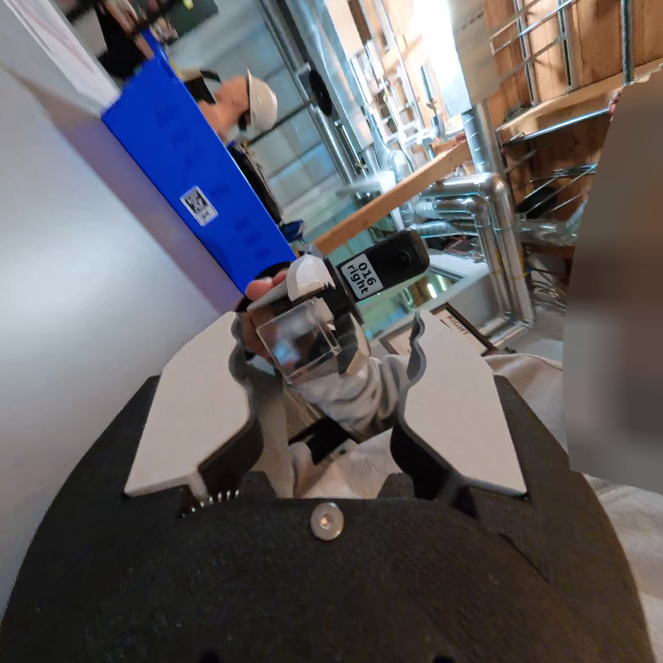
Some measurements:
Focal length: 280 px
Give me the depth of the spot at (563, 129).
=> 253.4 cm.
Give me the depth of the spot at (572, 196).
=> 279.9 cm.
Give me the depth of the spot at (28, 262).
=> 13.0 cm.
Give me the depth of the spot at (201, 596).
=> 4.2 cm.
